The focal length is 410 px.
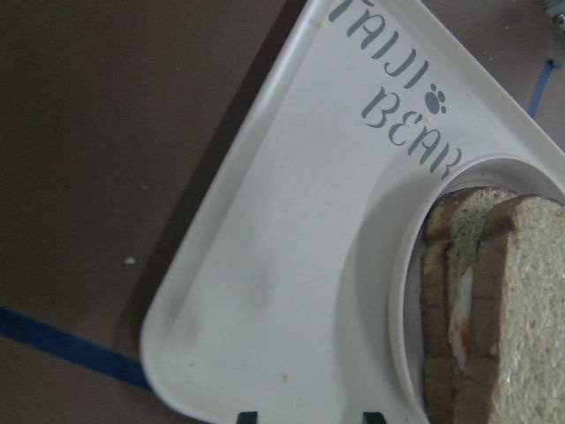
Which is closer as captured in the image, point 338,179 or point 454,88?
point 338,179

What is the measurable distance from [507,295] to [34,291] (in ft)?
0.72

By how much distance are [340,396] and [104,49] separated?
0.678 ft

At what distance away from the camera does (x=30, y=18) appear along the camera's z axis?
6.52 inches

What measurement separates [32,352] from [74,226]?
0.05 metres

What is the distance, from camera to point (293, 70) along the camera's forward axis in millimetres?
219

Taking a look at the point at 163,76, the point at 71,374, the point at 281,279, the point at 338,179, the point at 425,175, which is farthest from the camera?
the point at 425,175

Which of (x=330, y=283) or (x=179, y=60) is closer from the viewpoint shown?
(x=179, y=60)

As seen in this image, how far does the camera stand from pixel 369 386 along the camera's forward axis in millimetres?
232

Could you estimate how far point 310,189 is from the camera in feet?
0.73

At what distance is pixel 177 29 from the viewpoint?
7.63 inches

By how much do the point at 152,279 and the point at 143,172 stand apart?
48 millimetres

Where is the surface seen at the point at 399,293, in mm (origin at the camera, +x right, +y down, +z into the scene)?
(68, 46, 238)

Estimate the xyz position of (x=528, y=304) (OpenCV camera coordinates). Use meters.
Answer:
(0.130, 0.048, 0.218)

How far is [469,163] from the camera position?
26.4 cm

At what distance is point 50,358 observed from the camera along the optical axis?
0.16 meters

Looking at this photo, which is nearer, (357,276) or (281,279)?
(281,279)

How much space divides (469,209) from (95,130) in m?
0.20

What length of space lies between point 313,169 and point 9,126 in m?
0.14

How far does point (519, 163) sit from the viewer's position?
0.28m

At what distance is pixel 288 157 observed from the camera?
0.22 meters

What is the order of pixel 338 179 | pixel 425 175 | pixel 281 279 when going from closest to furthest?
pixel 281 279 < pixel 338 179 < pixel 425 175

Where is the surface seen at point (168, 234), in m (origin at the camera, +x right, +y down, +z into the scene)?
(-0.052, 0.009, 0.186)
